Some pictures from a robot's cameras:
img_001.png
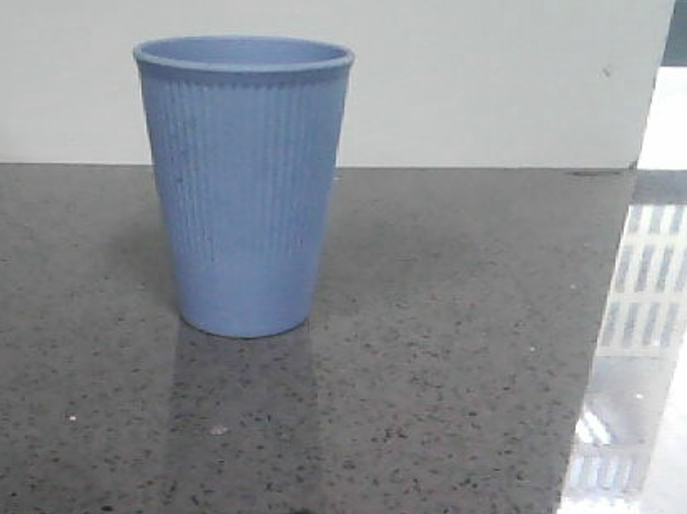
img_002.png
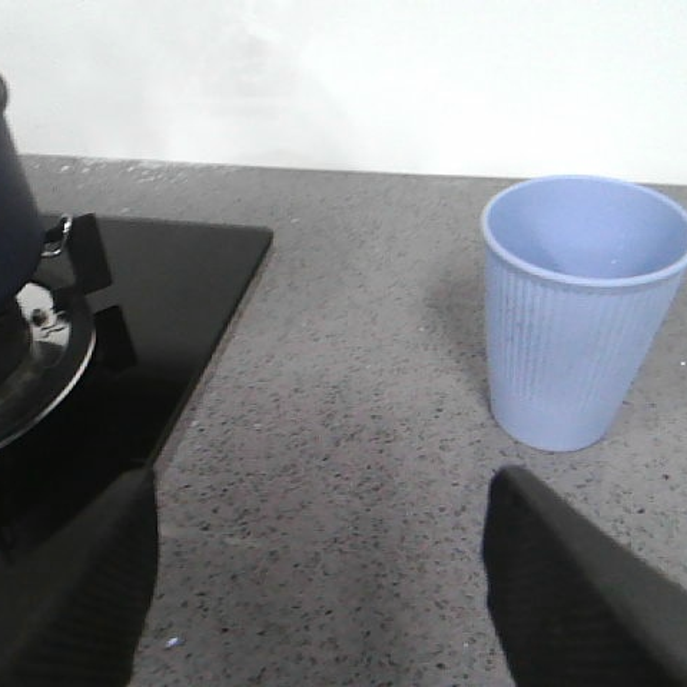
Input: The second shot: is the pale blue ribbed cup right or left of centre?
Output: Right.
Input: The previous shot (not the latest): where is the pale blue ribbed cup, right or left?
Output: Left.
